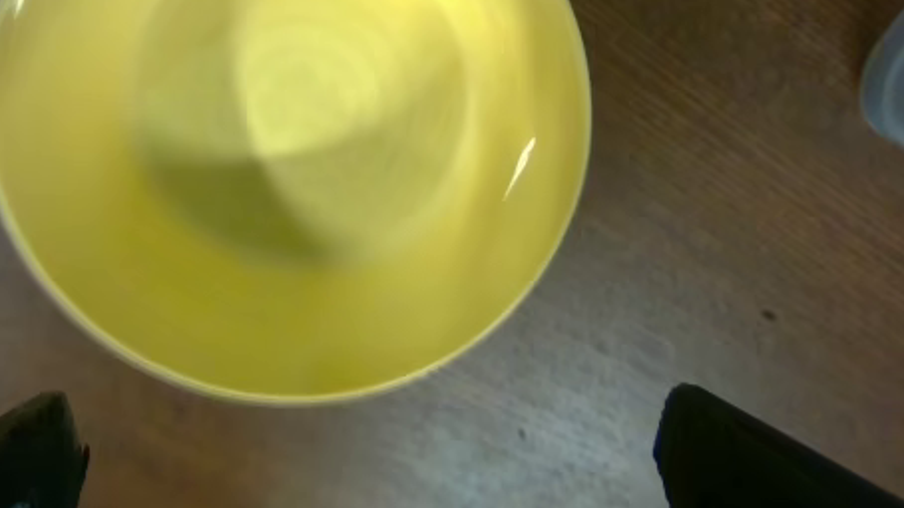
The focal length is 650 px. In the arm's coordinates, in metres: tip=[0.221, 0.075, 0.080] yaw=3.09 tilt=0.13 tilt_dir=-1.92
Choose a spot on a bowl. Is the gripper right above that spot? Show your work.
Bowl: pixel (283, 110)
Where the gripper would land: (362, 210)
Offset right in the image ~ -0.020 m
Offset up in the image ~ 0.028 m
Image right, in the arm's axes = (cos(yaw), sin(yaw)) = (cos(3.09), sin(3.09)) = (-0.999, 0.052)
Image up, in the arm's axes = (-sin(yaw), cos(yaw)) = (-0.052, -0.999)
Move = offset right * image right + offset up * image up = -0.020 * (-0.999, 0.052) + 0.028 * (-0.052, -0.999) = (0.019, -0.029) m
Goal = tip + move = (0.221, 0.075) + (0.019, -0.029) = (0.240, 0.046) m
Length of the move = sqrt(0.019**2 + (-0.029)**2) = 0.035 m
Lined up (within 0.02 m)? 0.035 >= 0.02, so no
